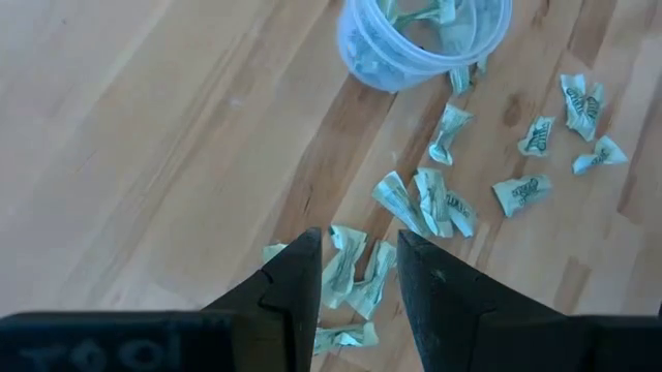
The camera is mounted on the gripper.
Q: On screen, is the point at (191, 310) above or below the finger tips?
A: The point at (191, 310) appears below the finger tips in the image.
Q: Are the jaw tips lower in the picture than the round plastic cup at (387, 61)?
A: Yes.
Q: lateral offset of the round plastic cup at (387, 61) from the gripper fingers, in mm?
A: Seen from the wrist camera, the round plastic cup at (387, 61) is offset from the fingertips by 26 millimetres right.
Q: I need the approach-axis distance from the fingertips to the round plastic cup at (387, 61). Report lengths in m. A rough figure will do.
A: The forward offset of the round plastic cup at (387, 61) from the gripper's fingertips along the gripper's axis is 0.14 metres.
